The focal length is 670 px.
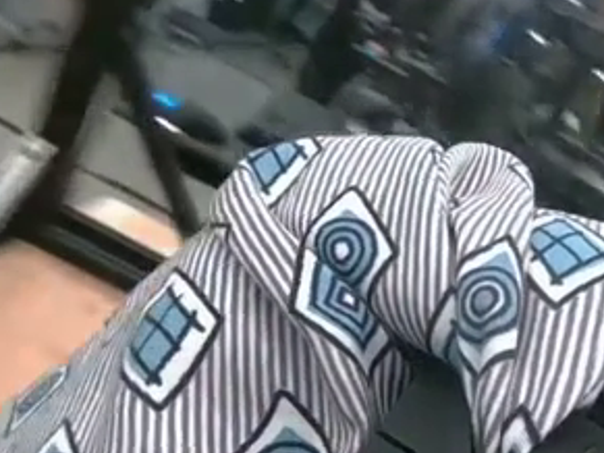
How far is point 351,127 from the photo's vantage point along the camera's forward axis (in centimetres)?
128.5

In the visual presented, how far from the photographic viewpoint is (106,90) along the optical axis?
68.8 centimetres

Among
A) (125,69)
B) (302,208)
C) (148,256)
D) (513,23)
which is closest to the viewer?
(302,208)

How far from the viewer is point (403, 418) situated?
0.077 metres

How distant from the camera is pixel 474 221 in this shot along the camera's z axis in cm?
10.2

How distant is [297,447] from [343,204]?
0.128 ft

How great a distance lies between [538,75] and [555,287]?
14.713 feet

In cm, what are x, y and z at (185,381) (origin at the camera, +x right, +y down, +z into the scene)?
(-1.7, 2.4, 10.6)

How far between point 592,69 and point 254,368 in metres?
4.546

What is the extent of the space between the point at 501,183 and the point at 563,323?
31 millimetres

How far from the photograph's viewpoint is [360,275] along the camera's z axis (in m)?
0.103

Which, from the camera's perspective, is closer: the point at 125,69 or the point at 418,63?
the point at 125,69

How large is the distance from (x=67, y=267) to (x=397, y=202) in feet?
2.180

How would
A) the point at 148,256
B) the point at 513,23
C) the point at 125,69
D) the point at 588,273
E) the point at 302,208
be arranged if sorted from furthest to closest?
the point at 513,23
the point at 148,256
the point at 125,69
the point at 302,208
the point at 588,273

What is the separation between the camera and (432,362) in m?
0.096

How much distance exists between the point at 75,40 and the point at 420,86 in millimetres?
3862

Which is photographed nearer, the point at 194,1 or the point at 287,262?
the point at 287,262

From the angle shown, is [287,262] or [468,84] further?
[468,84]

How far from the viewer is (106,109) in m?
0.699

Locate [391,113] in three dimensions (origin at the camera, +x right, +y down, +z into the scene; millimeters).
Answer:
(187, -230, 1376)

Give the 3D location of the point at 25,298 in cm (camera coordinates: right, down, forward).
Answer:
(-24.4, 6.6, 65.0)

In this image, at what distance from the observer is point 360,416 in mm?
97

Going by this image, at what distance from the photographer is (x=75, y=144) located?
70.1cm
